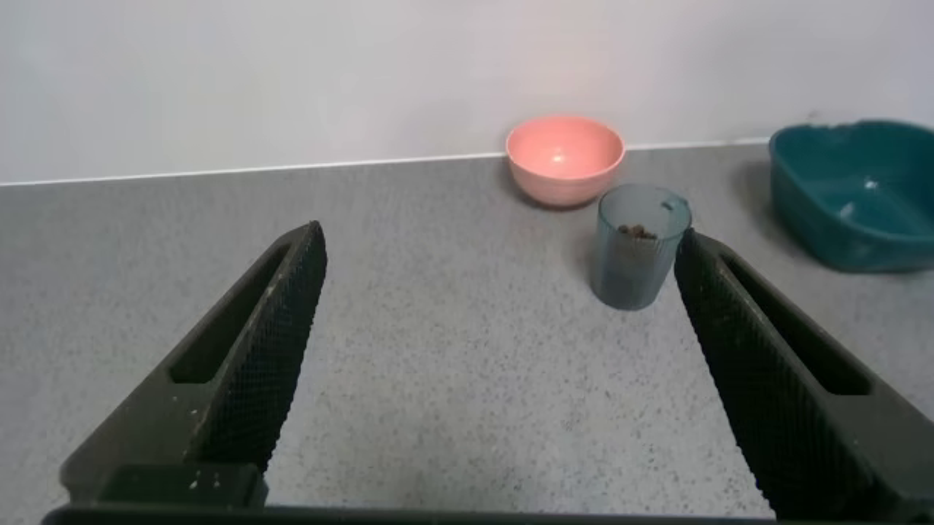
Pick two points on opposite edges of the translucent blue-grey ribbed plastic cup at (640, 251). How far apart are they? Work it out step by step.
True span ≈ 12.5 cm
Edge pixels: (634, 309), (647, 185)
Span in pixels = √((647 − 634)² + (309 − 185)²) = 125 px
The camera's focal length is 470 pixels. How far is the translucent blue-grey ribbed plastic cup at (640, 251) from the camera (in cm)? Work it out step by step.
Distance = focal length × true span ÷ span in pixels = 470 × 12.5 ÷ 125 = 47.0 cm
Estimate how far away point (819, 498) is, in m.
0.071
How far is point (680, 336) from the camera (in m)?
0.465
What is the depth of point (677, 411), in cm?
41.0
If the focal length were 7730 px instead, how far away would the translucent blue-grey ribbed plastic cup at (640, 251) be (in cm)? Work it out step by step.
Distance = focal length × true span ÷ span in pixels = 7730 × 12.5 ÷ 125 = 773.0 cm
